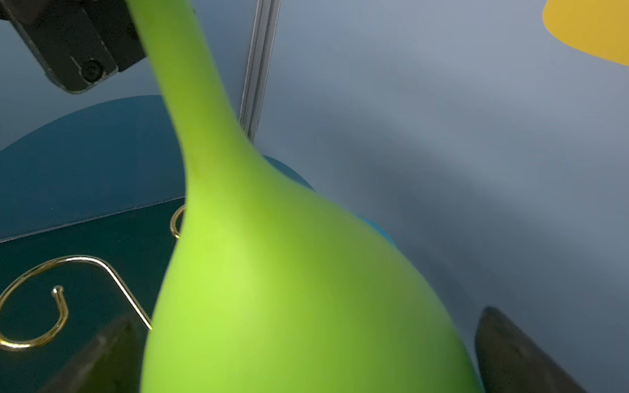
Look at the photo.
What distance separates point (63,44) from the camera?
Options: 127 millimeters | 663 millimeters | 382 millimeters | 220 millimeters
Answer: 127 millimeters
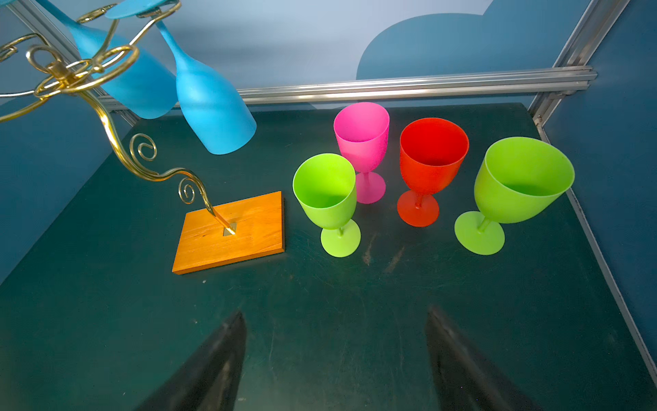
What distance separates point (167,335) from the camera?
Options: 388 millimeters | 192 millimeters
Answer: 388 millimeters
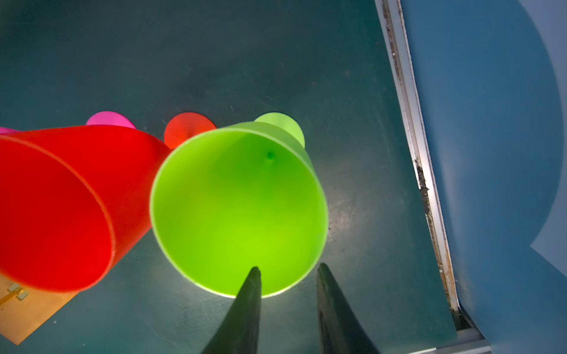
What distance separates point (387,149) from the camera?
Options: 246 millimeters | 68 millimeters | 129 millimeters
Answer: 246 millimeters
